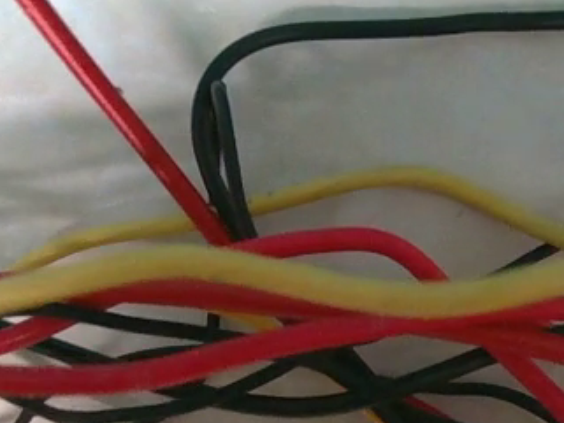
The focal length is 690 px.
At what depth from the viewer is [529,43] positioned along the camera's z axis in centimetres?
10.0

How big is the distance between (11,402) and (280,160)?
56 mm

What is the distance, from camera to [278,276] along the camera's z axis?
69 mm

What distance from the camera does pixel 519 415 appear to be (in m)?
0.098

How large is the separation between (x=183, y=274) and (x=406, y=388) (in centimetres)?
3.7

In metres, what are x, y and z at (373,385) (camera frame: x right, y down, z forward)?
(0.012, 0.023, 0.091)

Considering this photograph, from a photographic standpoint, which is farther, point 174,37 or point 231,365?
point 174,37

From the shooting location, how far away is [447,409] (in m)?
0.099

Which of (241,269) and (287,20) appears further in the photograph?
(287,20)

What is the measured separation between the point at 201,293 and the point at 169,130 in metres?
0.039

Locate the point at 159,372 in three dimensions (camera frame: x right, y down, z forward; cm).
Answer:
(-1.2, 1.6, 6.8)

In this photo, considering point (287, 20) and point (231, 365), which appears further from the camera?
point (287, 20)

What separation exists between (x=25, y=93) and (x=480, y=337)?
78 mm

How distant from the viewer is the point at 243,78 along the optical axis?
106mm

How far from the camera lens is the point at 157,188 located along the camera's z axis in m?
0.107

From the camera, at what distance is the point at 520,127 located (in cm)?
10.0

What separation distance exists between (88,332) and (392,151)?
0.175 ft

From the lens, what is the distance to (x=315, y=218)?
10.3 centimetres

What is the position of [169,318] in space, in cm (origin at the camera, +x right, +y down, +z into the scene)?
(-1.7, 1.6, 10.4)

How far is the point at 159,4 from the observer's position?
109 millimetres
